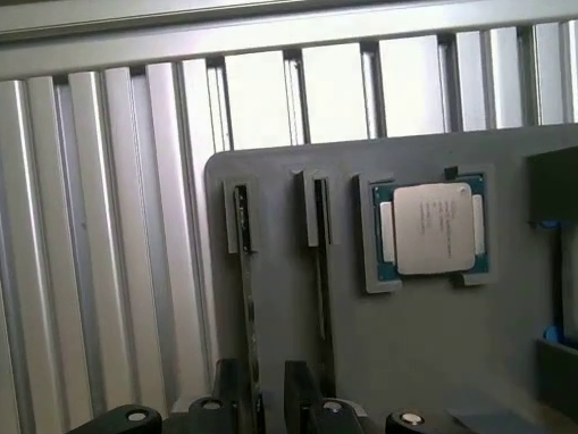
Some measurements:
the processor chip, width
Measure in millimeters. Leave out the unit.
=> 38
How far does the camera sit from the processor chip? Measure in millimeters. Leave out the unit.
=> 210
